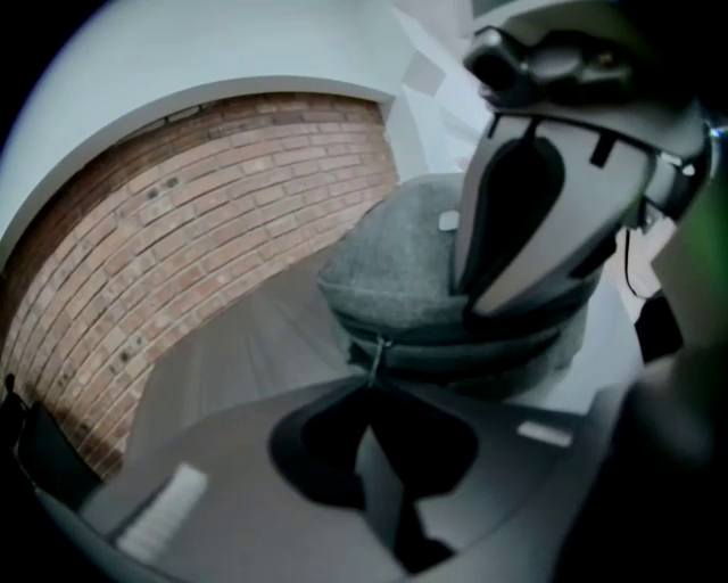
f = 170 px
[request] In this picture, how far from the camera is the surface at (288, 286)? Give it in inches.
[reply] About 16.8 in
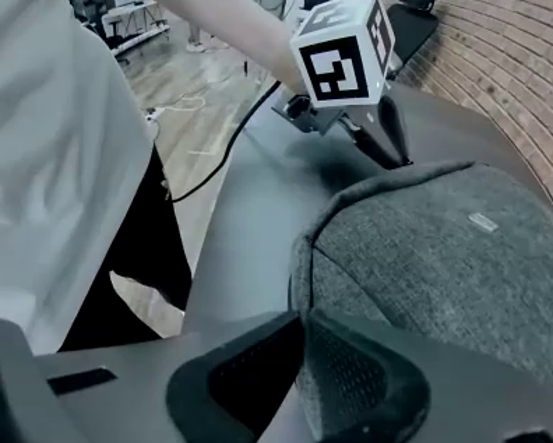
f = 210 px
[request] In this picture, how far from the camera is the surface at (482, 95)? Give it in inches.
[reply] About 19.8 in
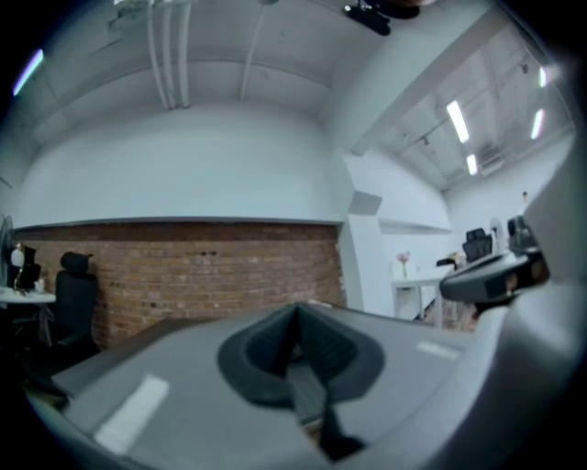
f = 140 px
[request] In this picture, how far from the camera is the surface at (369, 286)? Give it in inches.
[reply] About 39.4 in
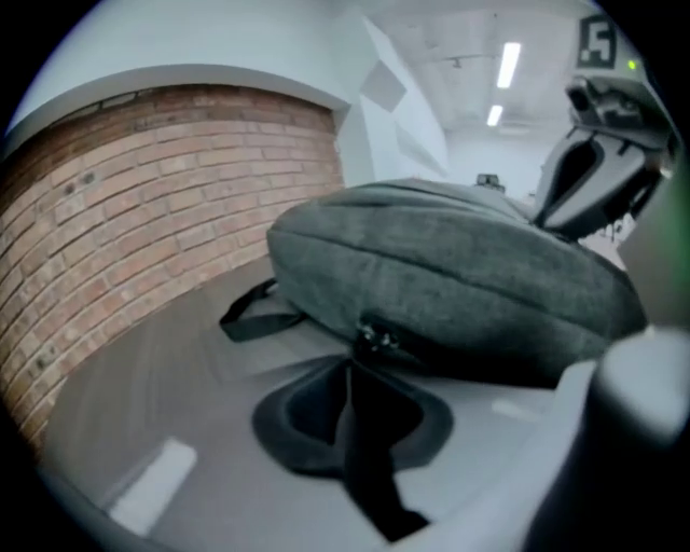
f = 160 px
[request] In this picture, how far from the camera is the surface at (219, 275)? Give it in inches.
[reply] About 17.6 in
